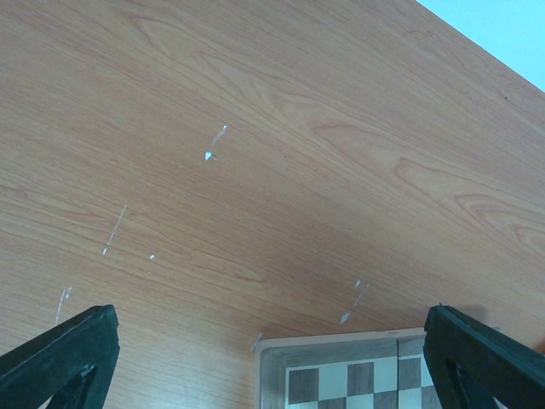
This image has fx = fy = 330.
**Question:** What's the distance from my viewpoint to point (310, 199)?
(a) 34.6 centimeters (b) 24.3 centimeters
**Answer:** a

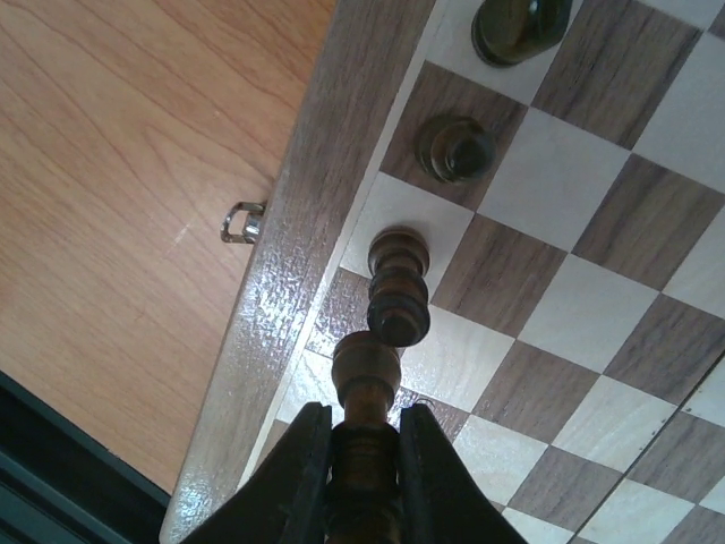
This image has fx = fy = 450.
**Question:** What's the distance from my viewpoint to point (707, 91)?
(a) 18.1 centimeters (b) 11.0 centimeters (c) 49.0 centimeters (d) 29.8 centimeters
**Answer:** b

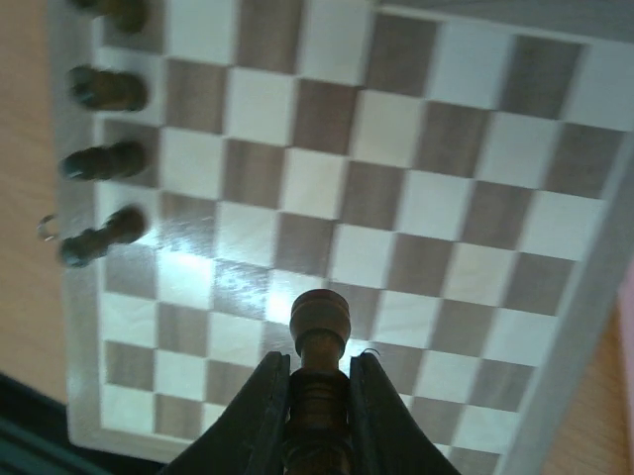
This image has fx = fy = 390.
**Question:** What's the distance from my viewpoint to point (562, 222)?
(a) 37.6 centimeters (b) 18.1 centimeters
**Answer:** b

